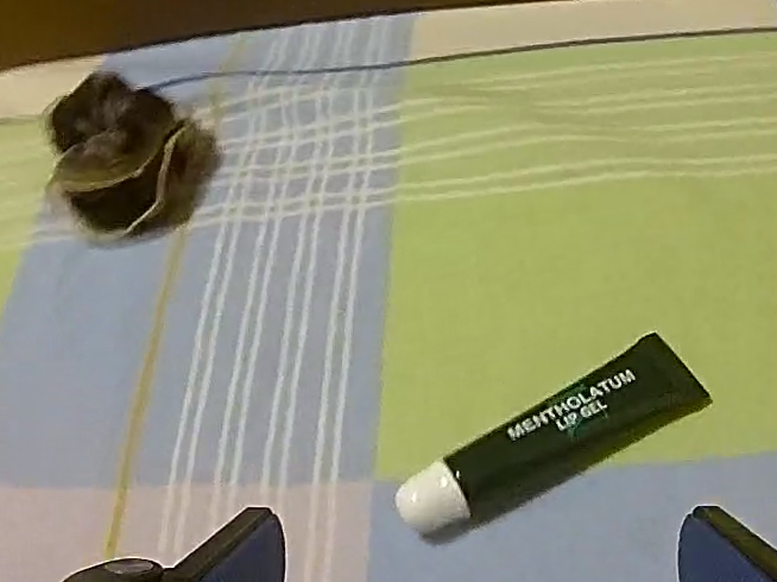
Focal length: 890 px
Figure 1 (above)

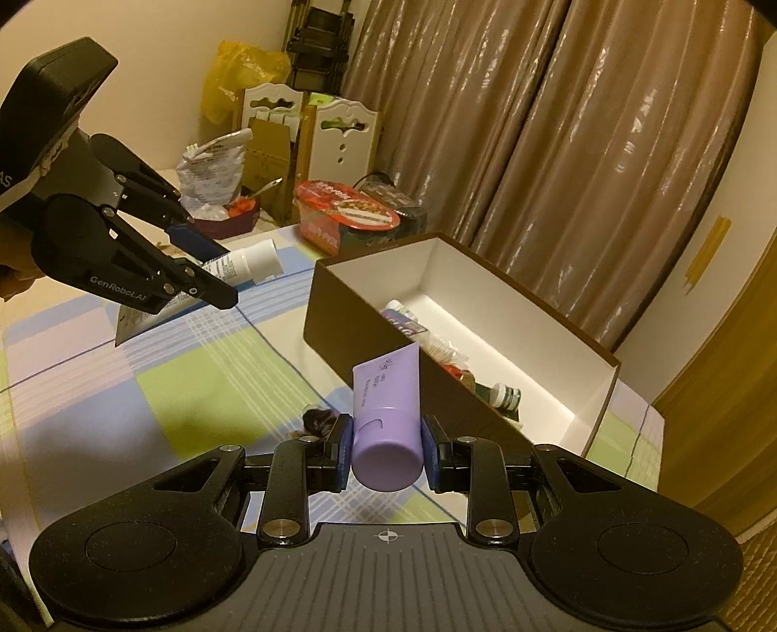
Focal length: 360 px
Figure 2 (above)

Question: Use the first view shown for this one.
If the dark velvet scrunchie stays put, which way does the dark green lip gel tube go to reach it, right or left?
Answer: Left

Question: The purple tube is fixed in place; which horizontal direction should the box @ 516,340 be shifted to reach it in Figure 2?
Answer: Left

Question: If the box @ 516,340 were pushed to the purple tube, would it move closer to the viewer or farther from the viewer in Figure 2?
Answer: Closer

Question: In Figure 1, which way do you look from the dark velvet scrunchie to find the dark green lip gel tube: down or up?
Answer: Down

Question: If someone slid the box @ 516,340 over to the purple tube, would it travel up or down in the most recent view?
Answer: Down

